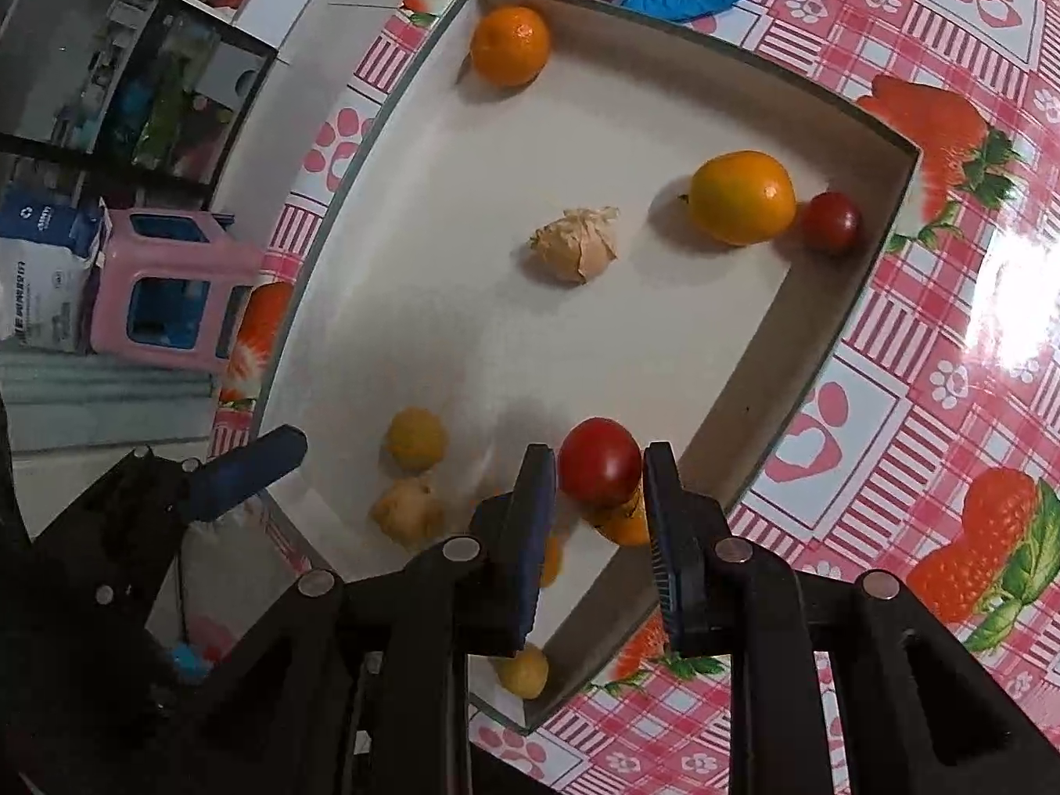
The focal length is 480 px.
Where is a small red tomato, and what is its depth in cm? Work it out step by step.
Pixel: (601, 457)
Edges: (599, 418), (599, 507)
Span in pixels = 507 - 418 = 89 px
Actual span ≈ 2.8 cm
Distance from the camera = focal length · actual span / span in pixels = 480 · 2.8 / 89 = 15.1 cm
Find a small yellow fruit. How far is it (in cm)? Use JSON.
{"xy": [414, 436], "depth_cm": 20.7}
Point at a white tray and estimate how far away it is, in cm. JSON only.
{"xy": [701, 344], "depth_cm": 19.1}
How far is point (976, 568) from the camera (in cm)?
14.4
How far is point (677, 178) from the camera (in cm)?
19.6
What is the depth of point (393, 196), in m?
0.214
